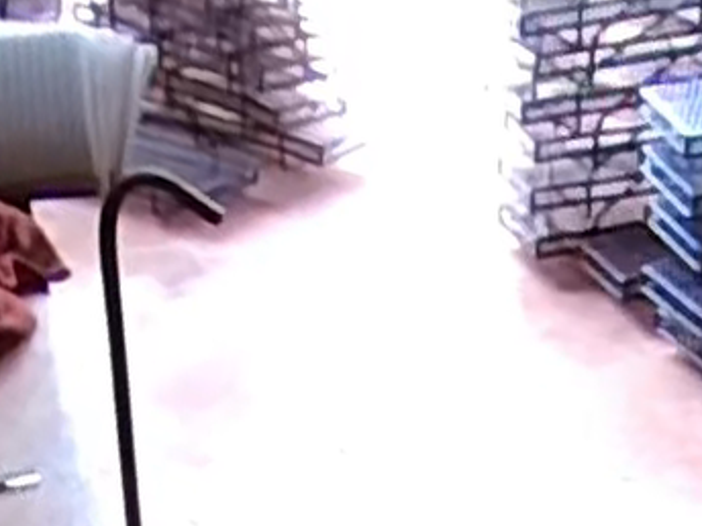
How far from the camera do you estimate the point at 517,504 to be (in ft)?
5.380

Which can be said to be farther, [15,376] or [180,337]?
[180,337]

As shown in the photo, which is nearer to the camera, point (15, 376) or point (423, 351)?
point (15, 376)

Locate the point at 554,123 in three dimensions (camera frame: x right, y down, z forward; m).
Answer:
(0.275, -0.189, 1.901)

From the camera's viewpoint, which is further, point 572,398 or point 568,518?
point 572,398

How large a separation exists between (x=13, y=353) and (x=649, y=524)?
92.5 cm

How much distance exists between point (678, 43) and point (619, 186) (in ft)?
0.746

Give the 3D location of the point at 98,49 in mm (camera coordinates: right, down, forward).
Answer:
(-181, -154, 1038)

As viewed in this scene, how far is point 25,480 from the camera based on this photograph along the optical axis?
722mm

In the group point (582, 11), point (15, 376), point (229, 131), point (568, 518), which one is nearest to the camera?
point (15, 376)

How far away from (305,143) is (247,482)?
669mm

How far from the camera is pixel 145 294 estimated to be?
6.258 feet

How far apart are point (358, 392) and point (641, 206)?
438 mm

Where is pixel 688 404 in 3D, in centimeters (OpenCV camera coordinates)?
(41.0, 17.3, 170.2)

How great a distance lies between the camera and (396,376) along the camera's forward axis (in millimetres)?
1851

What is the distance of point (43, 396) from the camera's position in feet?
2.612

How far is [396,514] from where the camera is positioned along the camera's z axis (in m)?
1.639

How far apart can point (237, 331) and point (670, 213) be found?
1.897ft

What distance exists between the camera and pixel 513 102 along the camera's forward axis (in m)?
1.900

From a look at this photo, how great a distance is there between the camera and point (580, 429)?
1747mm

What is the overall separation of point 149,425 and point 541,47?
0.686 metres

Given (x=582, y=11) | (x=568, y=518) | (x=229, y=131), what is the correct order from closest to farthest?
1. (x=568, y=518)
2. (x=582, y=11)
3. (x=229, y=131)

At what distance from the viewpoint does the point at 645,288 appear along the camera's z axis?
1.736 metres
